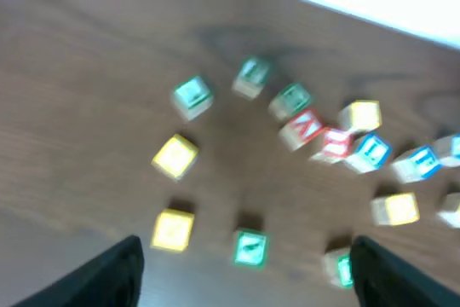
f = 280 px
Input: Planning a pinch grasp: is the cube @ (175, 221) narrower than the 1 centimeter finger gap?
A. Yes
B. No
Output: B
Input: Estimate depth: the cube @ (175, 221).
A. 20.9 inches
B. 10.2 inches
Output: B
